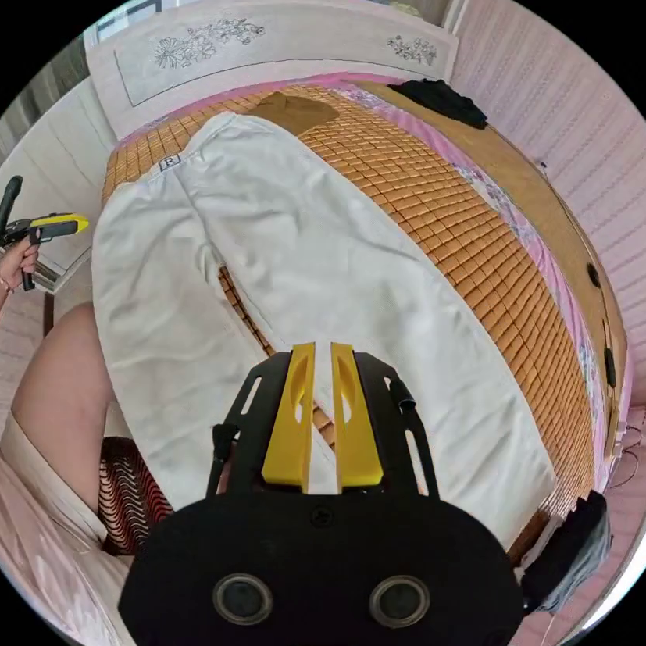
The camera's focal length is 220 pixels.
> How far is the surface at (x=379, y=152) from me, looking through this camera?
0.41 m
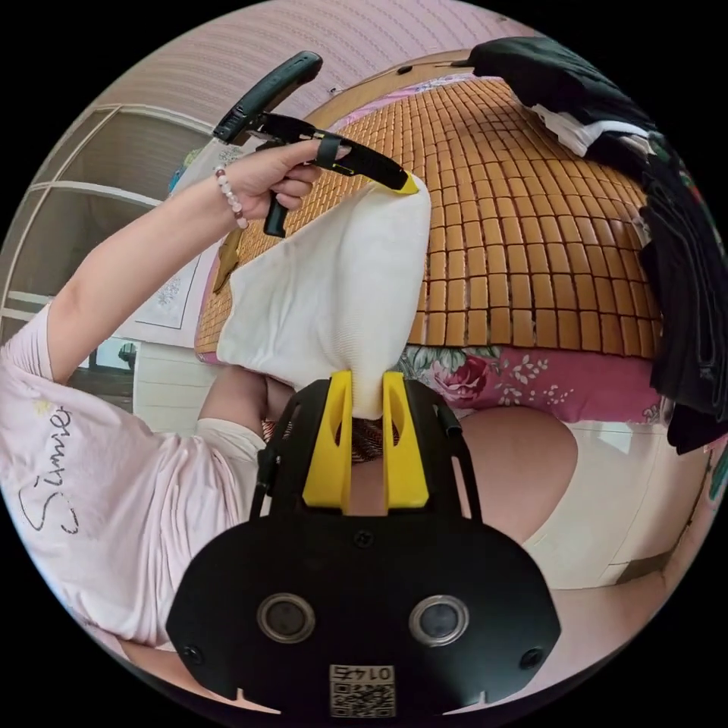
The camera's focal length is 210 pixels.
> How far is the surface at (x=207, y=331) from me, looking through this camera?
0.85 m
